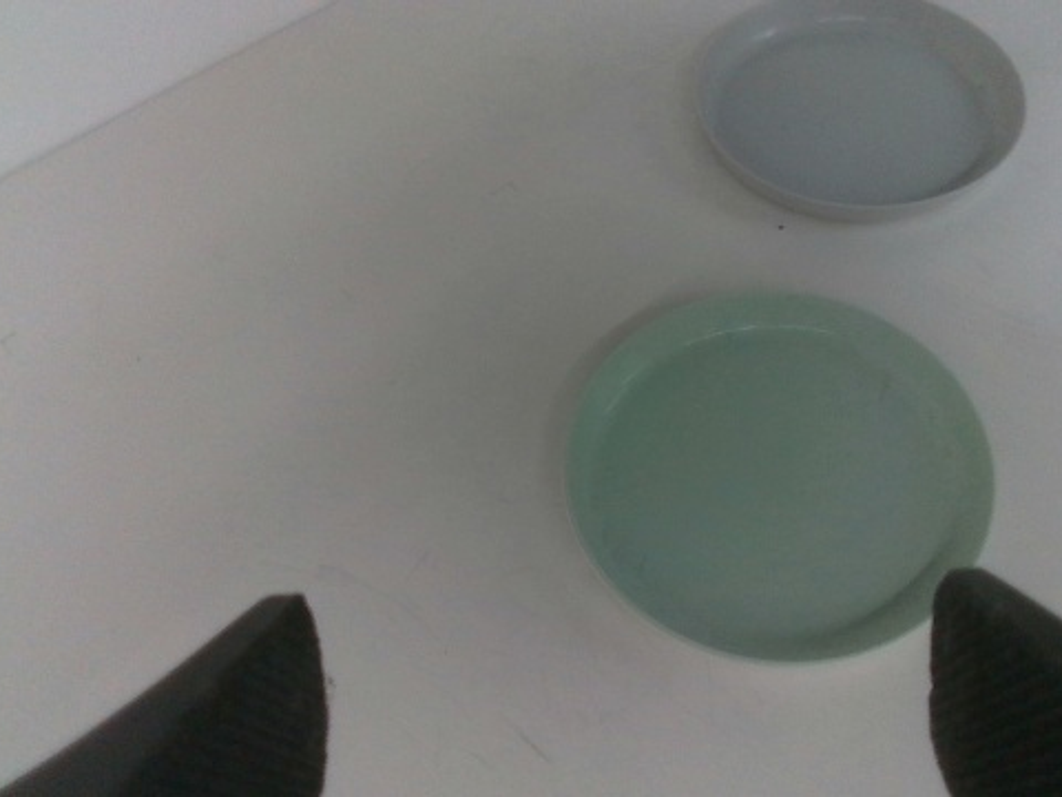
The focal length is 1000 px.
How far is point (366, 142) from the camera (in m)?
0.633
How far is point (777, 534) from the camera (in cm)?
46.0
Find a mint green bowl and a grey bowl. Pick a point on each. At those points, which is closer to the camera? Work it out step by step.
Mint green bowl: pixel (782, 470), depth ≈ 47.9 cm
Grey bowl: pixel (863, 105), depth ≈ 64.1 cm
Depths: 47.9 < 64.1
Answer: mint green bowl
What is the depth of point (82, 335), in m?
0.534
